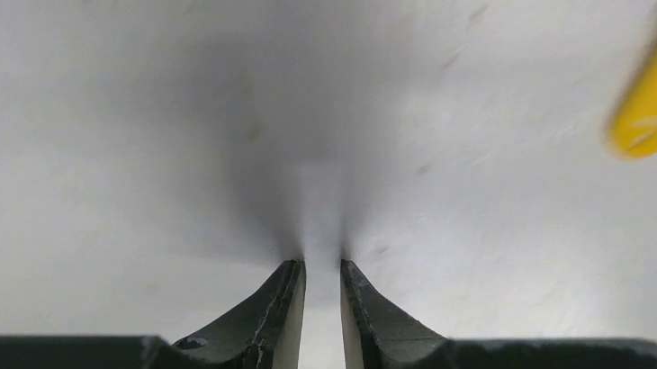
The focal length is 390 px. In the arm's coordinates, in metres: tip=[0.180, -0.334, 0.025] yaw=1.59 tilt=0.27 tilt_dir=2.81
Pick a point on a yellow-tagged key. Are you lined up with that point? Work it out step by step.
Yellow-tagged key: pixel (654, 116)
Going straight down, the gripper lands at: (320, 268)
Error right in the picture ≈ 0.094 m
Error up in the picture ≈ 0.061 m
Picture right, in the arm's axes = (cos(yaw), sin(yaw)) = (cos(1.59), sin(1.59)) = (-0.019, 1.000)
Picture up, in the arm's axes = (-sin(yaw), cos(yaw)) = (-1.000, -0.019)
Move = error right × picture right + error up × picture up = 0.094 × (-0.019, 1.000) + 0.061 × (-1.000, -0.019) = (-0.063, 0.093) m
Target = tip + move = (0.180, -0.334) + (-0.063, 0.093) = (0.117, -0.241) m
Distance to move = √((-0.063)² + 0.093²) = 0.112 m
Lined up (within 0.02 m)? 0.112 ≥ 0.02, so no
